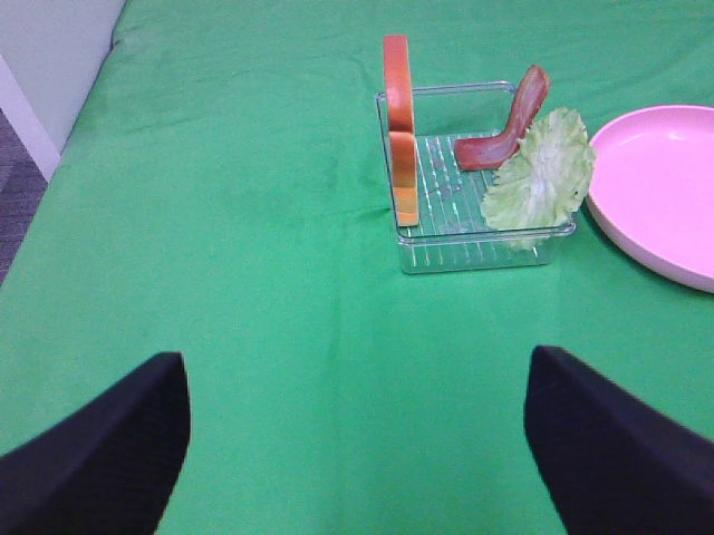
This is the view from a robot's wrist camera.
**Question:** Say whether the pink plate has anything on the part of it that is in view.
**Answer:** Empty in view

**Question:** Which is the more faraway one, the spot at [359, 204] or the spot at [324, 336]?
**Answer:** The spot at [359, 204]

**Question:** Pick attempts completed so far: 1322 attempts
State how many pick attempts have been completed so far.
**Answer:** 1322 pick attempts have been completed so far.

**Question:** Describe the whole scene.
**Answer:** A wire basket stands on a green surface, holding a leafy green item, a curved reddish-brown item and an upright orange-brown piece. A pink round dish is partly in view at the right. Two dark, blurry gripper fingers show at the bottom corners.

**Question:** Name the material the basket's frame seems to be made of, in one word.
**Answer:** Metal

